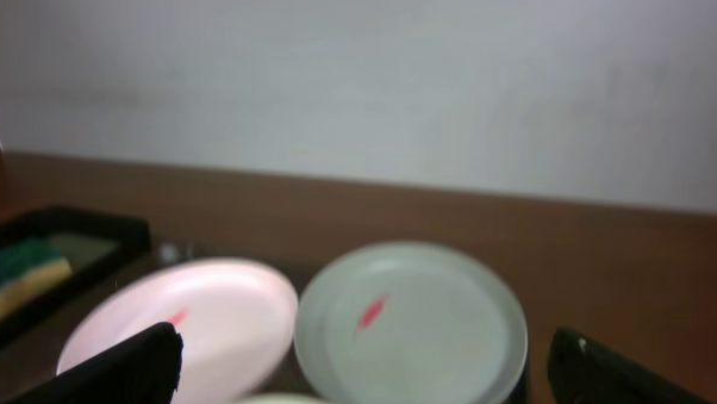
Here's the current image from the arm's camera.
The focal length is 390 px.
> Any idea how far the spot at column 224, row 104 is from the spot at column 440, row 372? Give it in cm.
57.0
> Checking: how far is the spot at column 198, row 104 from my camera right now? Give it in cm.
69.3
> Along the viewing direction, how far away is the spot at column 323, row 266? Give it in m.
0.441
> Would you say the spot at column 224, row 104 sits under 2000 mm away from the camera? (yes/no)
Yes.
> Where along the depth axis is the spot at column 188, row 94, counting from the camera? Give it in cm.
69.1
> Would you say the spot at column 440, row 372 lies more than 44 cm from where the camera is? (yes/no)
No.
